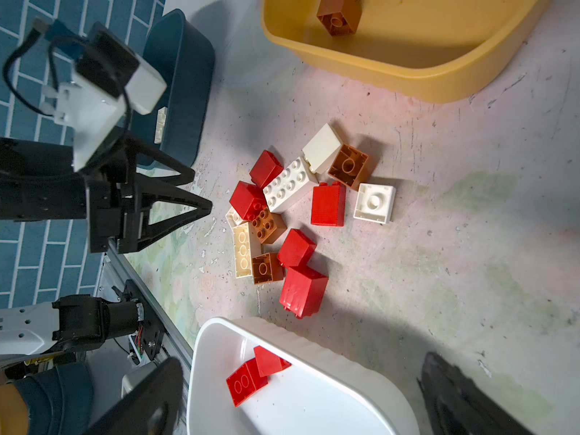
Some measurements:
Question: Along the viewing direction, how far away is the surface at x=104, y=230, in mm?
Answer: 197

Question: how far away is the surface at x=77, y=199 from the camera in this shot
Give it in mm.
Answer: 202

Question: Camera distance of the surface at x=187, y=380, in mm?
Answer: 401

Question: Tell me how far into the scene the surface at x=358, y=193 sits, measured from the camera. Give it in mm.
Answer: 234

